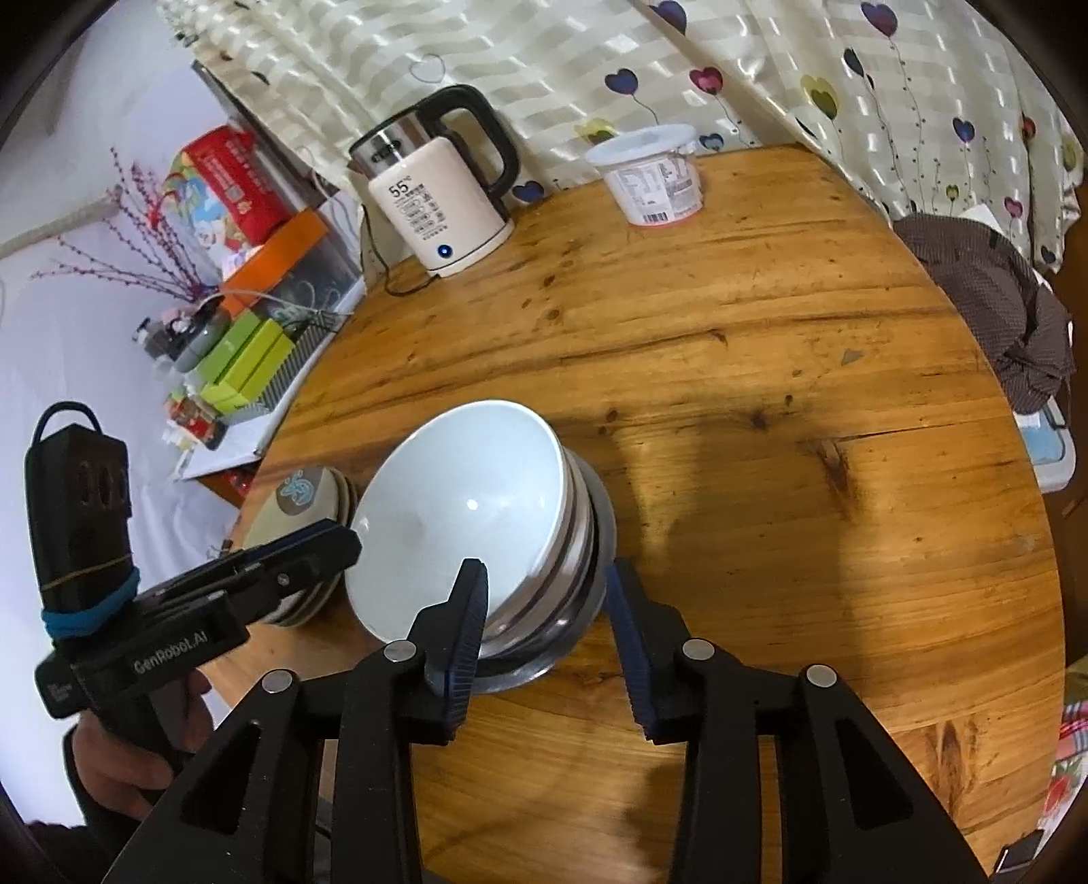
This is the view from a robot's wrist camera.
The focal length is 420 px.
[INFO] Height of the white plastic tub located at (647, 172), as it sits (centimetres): 9
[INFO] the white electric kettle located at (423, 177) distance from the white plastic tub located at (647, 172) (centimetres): 28
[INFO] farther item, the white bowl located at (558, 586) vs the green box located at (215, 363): green box
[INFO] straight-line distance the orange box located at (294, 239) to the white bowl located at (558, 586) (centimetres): 85
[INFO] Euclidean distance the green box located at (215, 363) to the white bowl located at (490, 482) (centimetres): 69
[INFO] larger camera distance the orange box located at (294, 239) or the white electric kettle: orange box
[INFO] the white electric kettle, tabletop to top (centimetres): 22
